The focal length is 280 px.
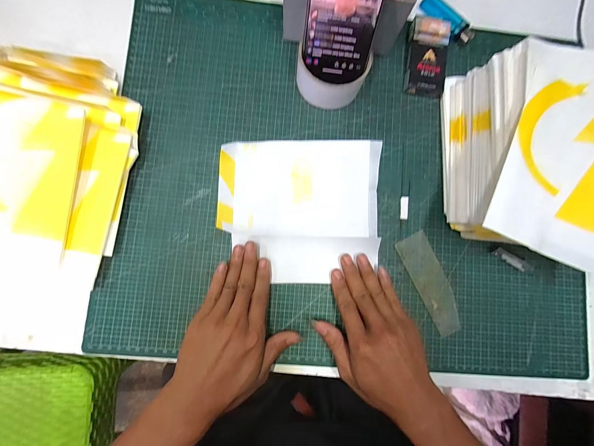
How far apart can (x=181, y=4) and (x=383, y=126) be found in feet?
1.000

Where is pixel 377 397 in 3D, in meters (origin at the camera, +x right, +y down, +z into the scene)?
(0.080, 0.173, 0.273)

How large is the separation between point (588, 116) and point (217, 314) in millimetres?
432

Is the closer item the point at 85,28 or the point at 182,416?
the point at 182,416

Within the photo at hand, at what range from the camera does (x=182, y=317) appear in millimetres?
312

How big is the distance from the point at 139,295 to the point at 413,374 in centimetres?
30.6

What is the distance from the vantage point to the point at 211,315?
0.287 meters

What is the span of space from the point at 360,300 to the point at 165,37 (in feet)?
1.317

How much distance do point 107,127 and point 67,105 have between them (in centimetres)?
3.7

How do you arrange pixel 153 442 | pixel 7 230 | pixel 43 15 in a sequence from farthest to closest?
pixel 43 15 → pixel 7 230 → pixel 153 442

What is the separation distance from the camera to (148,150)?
0.332m

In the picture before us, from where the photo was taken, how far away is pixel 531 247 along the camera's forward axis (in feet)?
0.853

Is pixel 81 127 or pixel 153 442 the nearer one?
pixel 153 442

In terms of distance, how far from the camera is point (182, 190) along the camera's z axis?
33.0 cm

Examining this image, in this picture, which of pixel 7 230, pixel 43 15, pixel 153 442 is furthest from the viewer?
pixel 43 15

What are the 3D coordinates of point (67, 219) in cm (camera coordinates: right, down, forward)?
(-23.7, -0.4, 28.5)

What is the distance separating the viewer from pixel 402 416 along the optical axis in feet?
0.878

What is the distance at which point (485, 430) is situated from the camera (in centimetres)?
96.6

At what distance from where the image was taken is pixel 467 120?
33.0cm

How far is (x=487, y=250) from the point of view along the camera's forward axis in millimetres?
344

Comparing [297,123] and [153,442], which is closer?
[153,442]

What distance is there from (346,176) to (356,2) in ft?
0.570

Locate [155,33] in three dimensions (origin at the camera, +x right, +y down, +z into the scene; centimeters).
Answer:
(-17.8, -23.9, 34.7)
